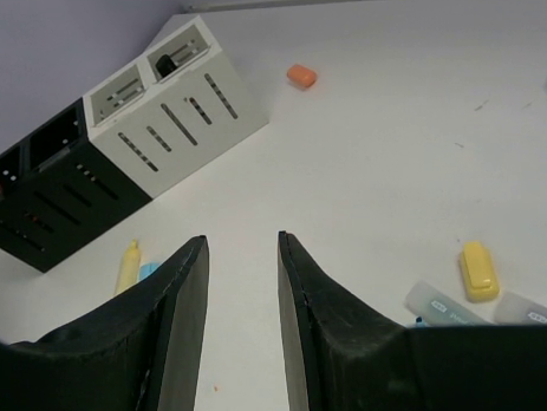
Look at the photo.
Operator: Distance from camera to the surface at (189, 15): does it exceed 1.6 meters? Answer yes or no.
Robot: no
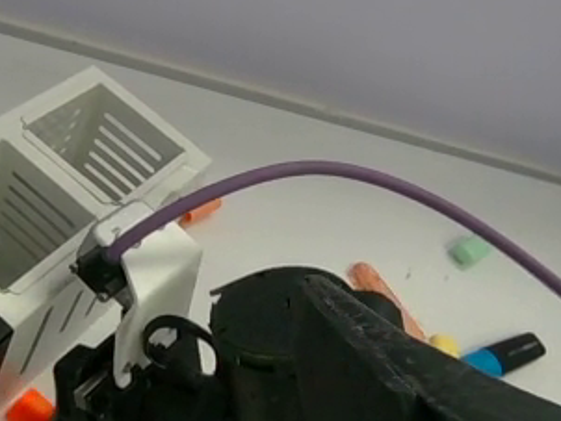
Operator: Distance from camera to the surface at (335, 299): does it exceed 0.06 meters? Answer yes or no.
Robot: yes
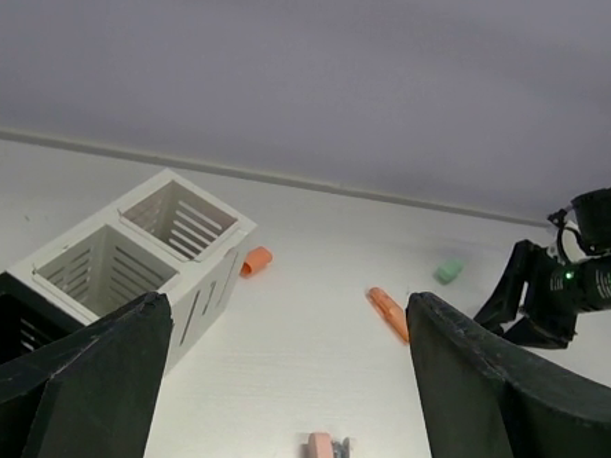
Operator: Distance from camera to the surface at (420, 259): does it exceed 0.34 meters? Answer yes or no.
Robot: yes
